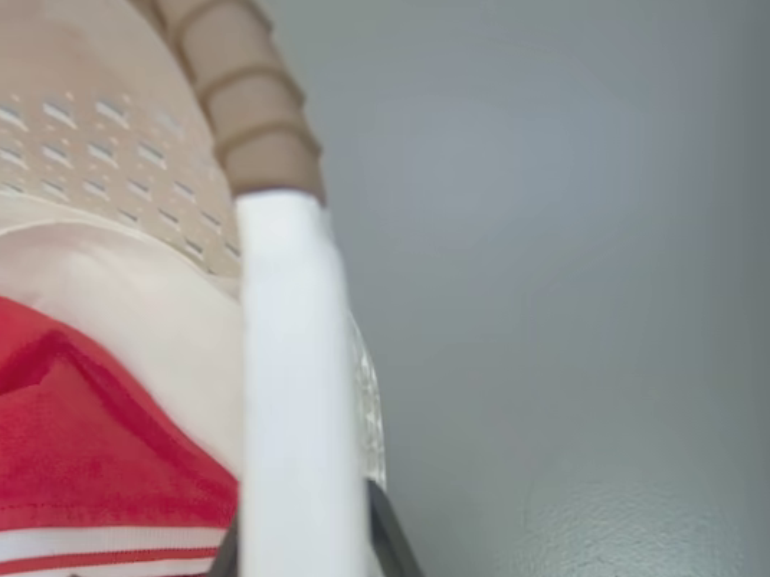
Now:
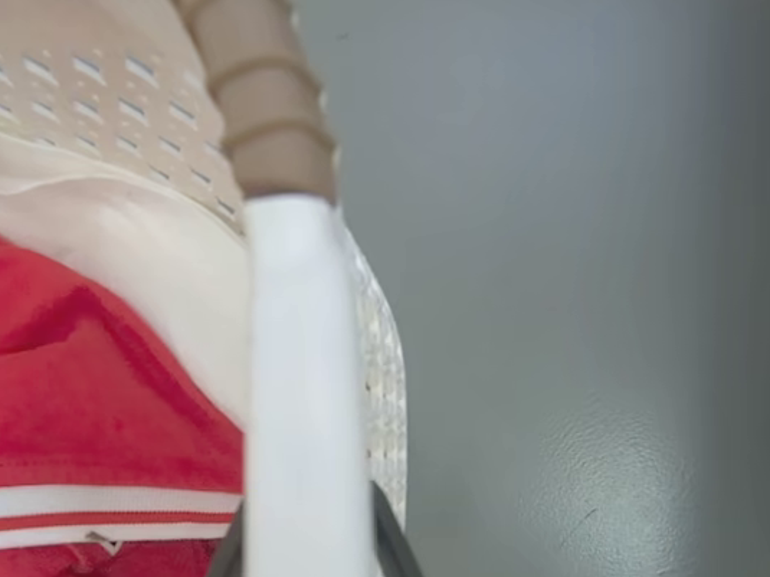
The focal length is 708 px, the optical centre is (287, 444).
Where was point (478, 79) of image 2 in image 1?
[436, 151]
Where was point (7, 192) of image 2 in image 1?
moved
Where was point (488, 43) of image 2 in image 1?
[450, 86]
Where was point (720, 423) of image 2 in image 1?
out of view
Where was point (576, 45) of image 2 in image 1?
[611, 84]
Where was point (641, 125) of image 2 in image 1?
[749, 233]
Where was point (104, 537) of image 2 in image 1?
moved
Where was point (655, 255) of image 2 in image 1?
out of view
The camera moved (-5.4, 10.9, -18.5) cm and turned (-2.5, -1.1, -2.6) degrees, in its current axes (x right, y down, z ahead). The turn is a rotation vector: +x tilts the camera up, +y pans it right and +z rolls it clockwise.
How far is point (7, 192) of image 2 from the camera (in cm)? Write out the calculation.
Match in image 1: it moved, so can't triangulate
Depth by eye: about 17.9 cm
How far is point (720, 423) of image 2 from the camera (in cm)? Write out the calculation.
Match in image 1: out of view, so can't triangulate
Depth by eye: about 35.2 cm
